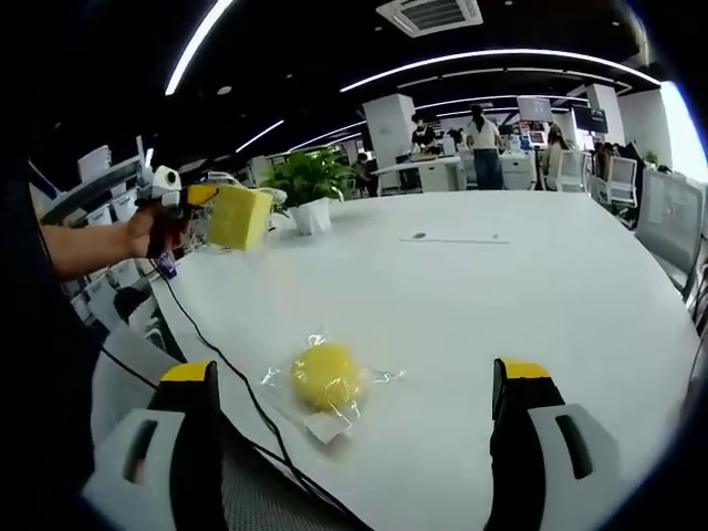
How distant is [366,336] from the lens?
0.33m

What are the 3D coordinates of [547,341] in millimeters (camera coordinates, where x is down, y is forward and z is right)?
(104, 213, 248)

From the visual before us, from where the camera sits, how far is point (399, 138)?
506.8 centimetres

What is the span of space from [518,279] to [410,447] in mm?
330

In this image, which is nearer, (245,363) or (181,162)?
(245,363)

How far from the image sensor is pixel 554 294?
10.77 inches

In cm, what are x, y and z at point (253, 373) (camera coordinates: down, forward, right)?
(17.2, 30.4, -15.6)

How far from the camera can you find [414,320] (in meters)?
0.34

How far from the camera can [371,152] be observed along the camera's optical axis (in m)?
5.53

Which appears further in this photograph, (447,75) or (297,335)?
(447,75)

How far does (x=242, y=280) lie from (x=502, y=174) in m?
3.03

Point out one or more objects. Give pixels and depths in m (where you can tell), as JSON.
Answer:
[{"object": "clear bag", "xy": [331, 415]}, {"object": "black cable", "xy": [210, 343]}, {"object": "desk", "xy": [531, 288], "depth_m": 0.309}, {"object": "rounded yellow sample", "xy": [325, 376], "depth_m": 0.229}, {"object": "potted plant", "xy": [308, 184], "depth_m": 0.794}]

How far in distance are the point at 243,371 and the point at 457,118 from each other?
24.608 feet

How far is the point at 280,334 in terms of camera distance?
1.252ft

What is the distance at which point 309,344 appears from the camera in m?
0.34

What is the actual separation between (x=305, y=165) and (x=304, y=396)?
2.459 ft

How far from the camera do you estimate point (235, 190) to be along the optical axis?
274 mm

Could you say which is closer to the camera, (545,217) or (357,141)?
(545,217)
